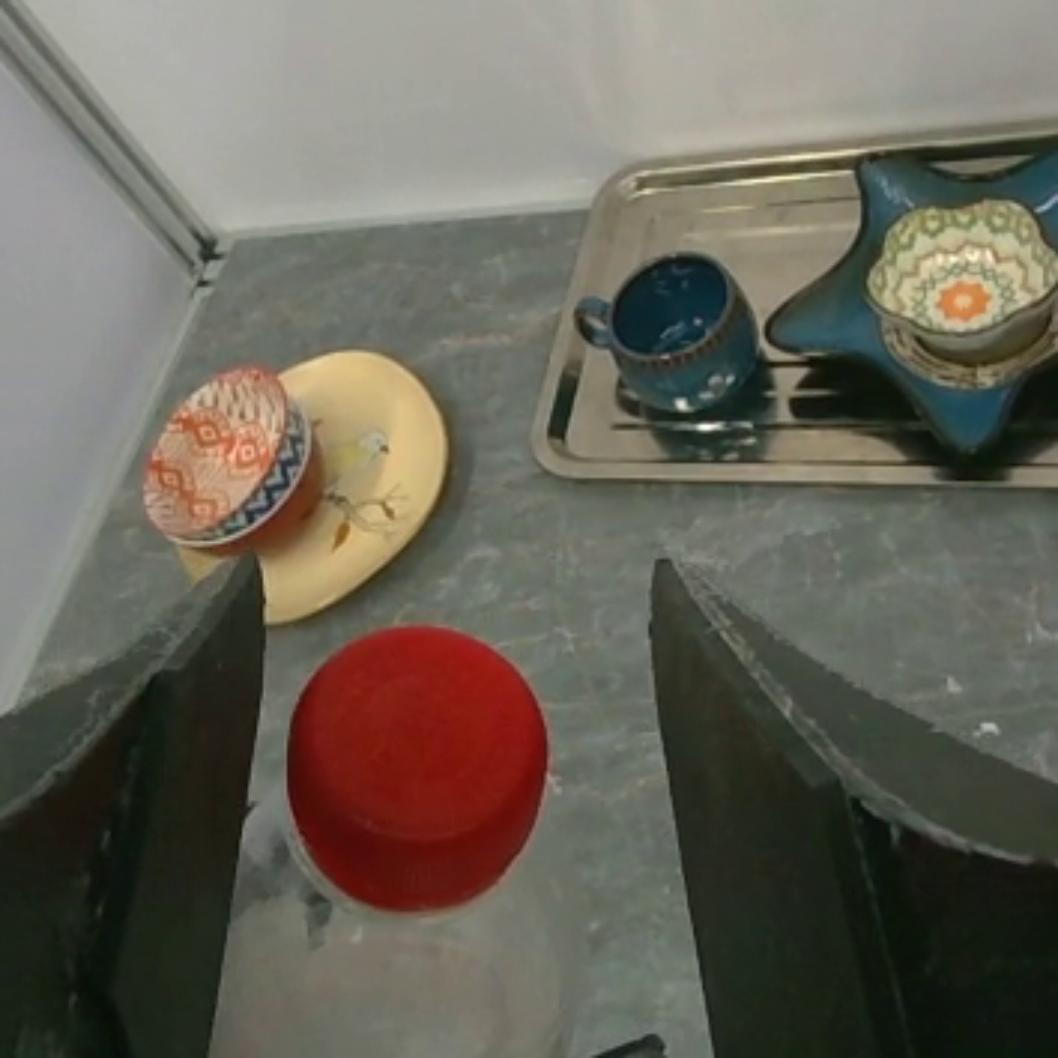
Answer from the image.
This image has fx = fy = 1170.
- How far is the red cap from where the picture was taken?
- Around 13.3 centimeters.
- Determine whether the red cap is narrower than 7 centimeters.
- Yes.
